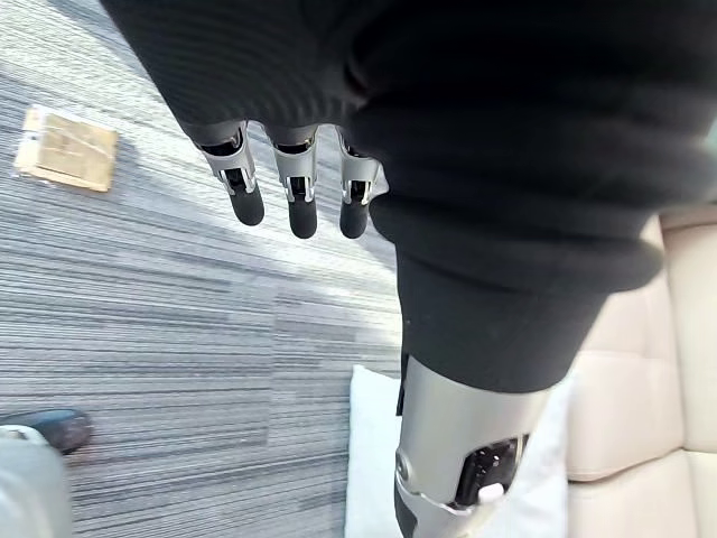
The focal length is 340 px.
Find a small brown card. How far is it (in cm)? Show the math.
Location: (66, 148)
Endpoints: (60, 182), (76, 116)
Span in pixels = √((76 - 60)² + (182 - 116)²) = 68 px
True span ≈ 10.3 cm
Depth = focal length · true span / span in pixels = 340 · 10.3 / 68 = 51.5 cm
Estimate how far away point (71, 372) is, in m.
0.458
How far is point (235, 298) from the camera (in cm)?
59.4
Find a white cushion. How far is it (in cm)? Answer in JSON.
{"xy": [375, 447], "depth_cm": 65.8}
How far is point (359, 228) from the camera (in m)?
0.187
